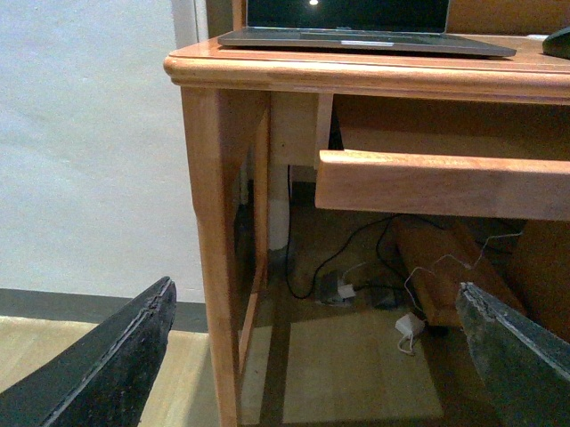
Operator: From where this photo was taken, how far away is point (136, 188)? Measure in centimeters. Say it as you would aloud.
Robot: seventy-two centimetres
Operator: From where this photo was taken, how far away is the white wall near (85, 143)? Measure in centimeters. Say it as you would aloud.
Robot: sixty-seven centimetres
Operator: From where this photo was taken, how far away is point (216, 27)? Measure in centimeters. Say it as you would aloud.
Robot: fifty-eight centimetres
Operator: From where this photo was taken, how far away is point (217, 236)? Measure in centimeters. Say it as you would aloud.
Robot: forty-one centimetres
Operator: From where this photo was taken, how far away is point (276, 186)? Measure in centimeters. Say it as you would aloud.
Robot: one hundred one centimetres
Operator: From where this photo was taken, how far away is point (360, 182)? Measure in centimeters. Say it as you would aloud.
Robot: twenty-eight centimetres
